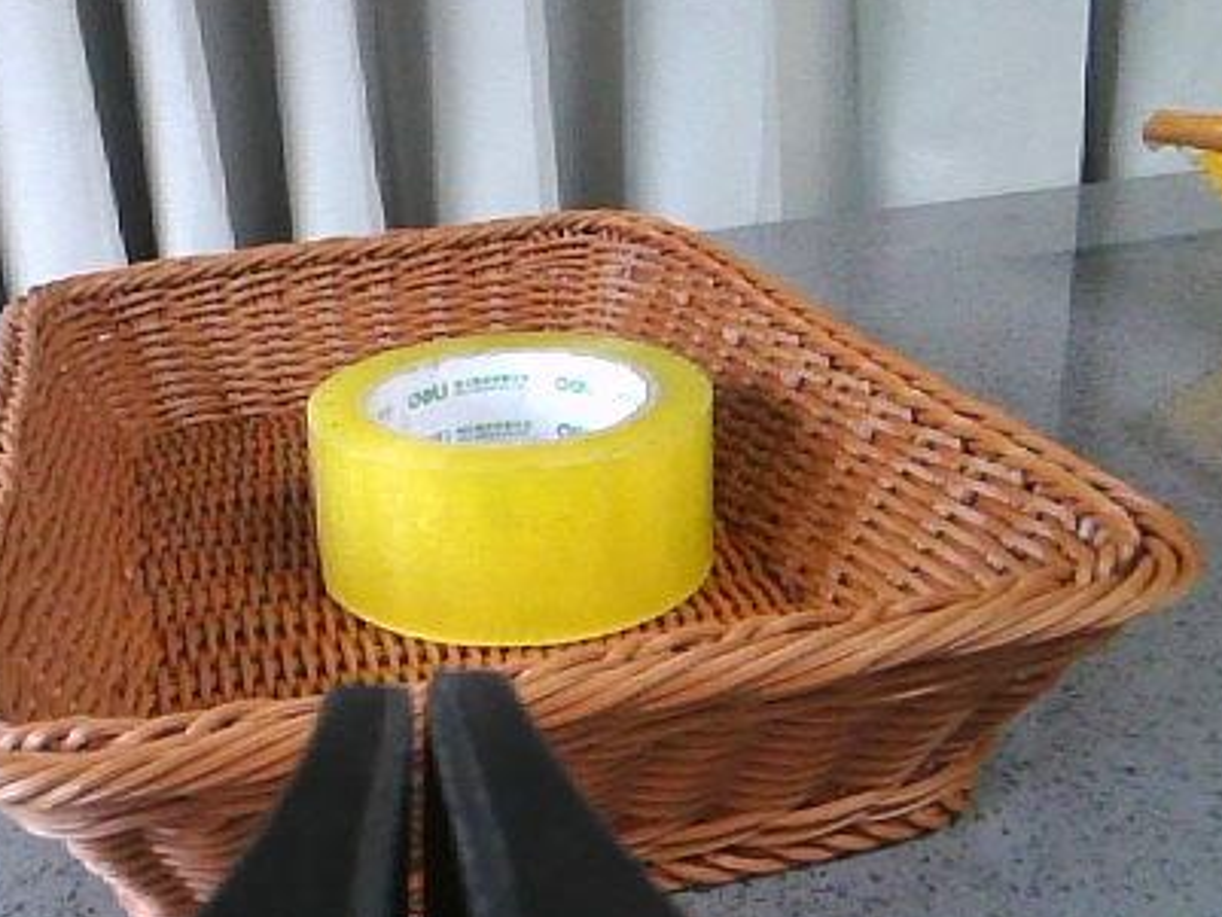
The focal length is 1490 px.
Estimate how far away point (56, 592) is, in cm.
34.4
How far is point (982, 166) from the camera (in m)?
0.807
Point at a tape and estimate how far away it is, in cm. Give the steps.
Location: (510, 492)
Edge pixels: (312, 490), (711, 490)
Apparent size = 711 - 312 = 399 px
True size: about 10.3 cm
Distance = focal length * true size / apparent size = 1490 * 10.3 / 399 = 38.5 cm
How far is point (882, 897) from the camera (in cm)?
29.2
